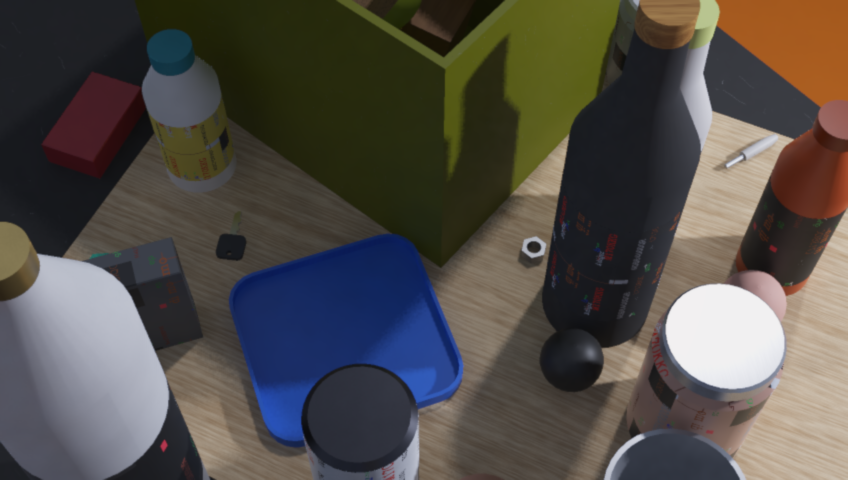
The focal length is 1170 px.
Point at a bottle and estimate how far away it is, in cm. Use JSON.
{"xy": [625, 184], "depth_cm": 65.1}
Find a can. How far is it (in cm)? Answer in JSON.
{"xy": [361, 426], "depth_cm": 65.1}
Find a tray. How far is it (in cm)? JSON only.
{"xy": [342, 326], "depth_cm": 81.8}
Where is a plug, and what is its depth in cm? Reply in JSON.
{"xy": [753, 150], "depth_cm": 89.3}
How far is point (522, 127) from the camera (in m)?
0.818
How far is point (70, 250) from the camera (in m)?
0.855
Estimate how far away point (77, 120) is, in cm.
89.1
